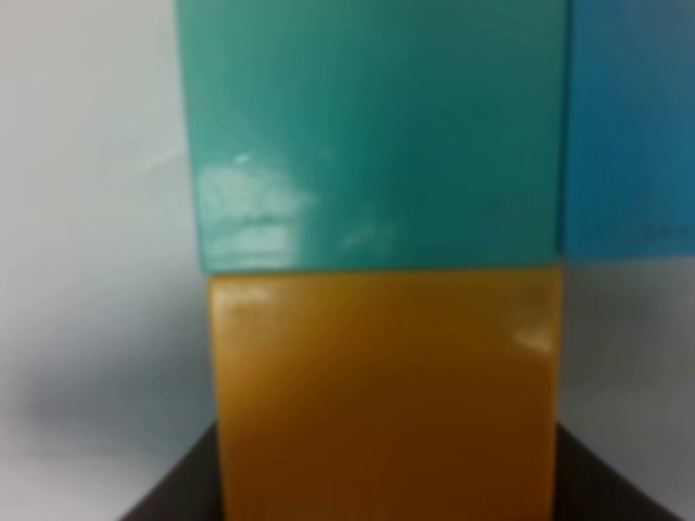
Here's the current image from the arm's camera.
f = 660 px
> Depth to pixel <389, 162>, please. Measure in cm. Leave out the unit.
8
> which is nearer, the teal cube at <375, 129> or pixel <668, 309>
teal cube at <375, 129>
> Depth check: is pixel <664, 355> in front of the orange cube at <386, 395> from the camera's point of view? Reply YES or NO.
NO
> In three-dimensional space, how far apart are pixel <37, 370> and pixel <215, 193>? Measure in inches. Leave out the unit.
2
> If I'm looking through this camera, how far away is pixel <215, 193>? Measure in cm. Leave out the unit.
8
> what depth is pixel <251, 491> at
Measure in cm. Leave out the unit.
9
